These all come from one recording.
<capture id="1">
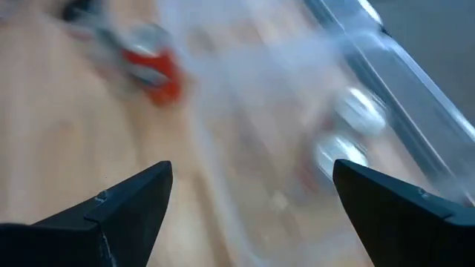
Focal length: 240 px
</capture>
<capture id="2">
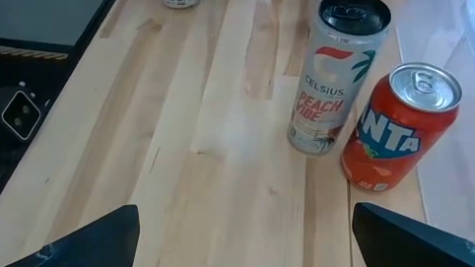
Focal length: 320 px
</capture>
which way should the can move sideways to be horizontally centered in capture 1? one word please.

Right.

